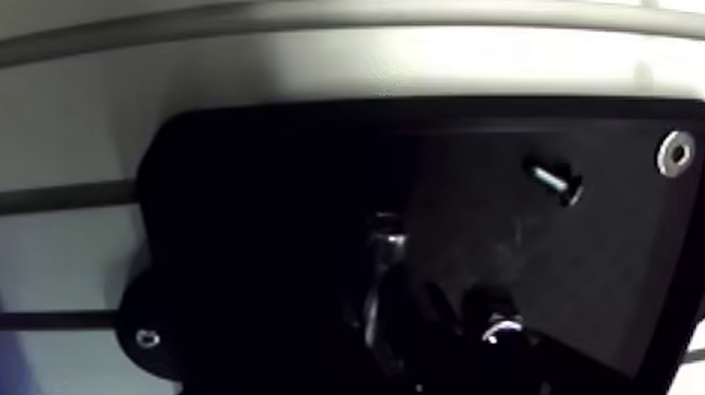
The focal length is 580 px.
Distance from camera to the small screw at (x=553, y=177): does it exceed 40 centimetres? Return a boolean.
false

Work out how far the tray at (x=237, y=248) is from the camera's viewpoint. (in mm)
around 179 millimetres

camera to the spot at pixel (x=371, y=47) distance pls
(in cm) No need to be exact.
around 16 centimetres

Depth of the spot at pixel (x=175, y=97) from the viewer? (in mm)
around 159 millimetres

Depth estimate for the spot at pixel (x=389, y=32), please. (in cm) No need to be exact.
around 16 centimetres

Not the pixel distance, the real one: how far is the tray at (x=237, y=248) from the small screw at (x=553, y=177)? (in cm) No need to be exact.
around 10 centimetres

